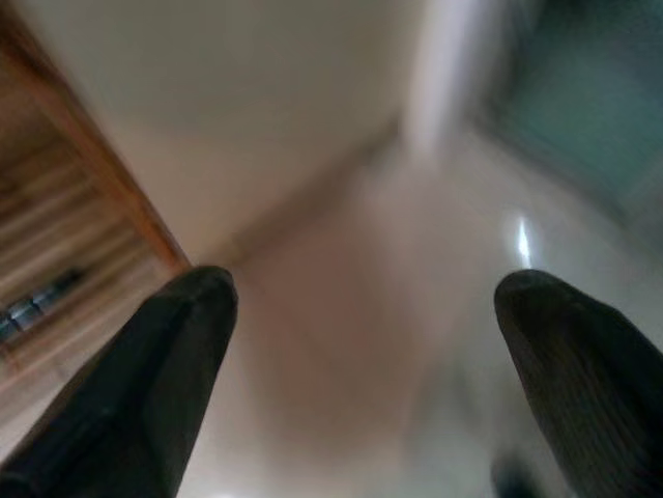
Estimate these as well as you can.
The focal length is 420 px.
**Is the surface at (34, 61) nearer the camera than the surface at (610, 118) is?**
Yes.

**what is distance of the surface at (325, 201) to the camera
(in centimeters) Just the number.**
86.7

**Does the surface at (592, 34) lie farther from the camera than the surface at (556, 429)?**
Yes.

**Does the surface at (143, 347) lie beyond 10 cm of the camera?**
No.

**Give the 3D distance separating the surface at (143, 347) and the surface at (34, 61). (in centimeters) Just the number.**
43.4

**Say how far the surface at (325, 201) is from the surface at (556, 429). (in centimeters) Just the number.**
80.2

